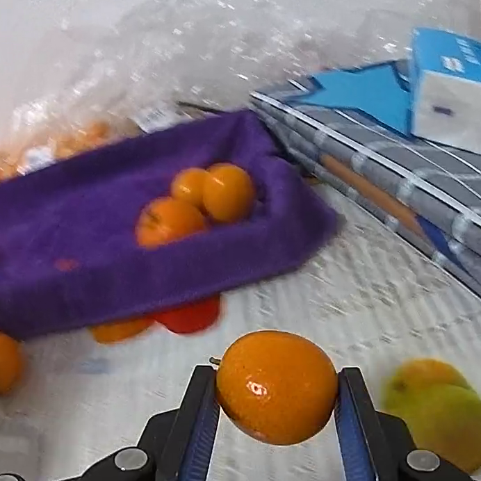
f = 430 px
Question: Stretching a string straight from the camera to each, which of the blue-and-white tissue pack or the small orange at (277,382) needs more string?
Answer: the blue-and-white tissue pack

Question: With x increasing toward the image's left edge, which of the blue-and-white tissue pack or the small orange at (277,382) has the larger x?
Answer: the small orange

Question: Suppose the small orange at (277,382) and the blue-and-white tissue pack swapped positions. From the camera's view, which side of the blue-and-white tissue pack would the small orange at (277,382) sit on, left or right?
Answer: right

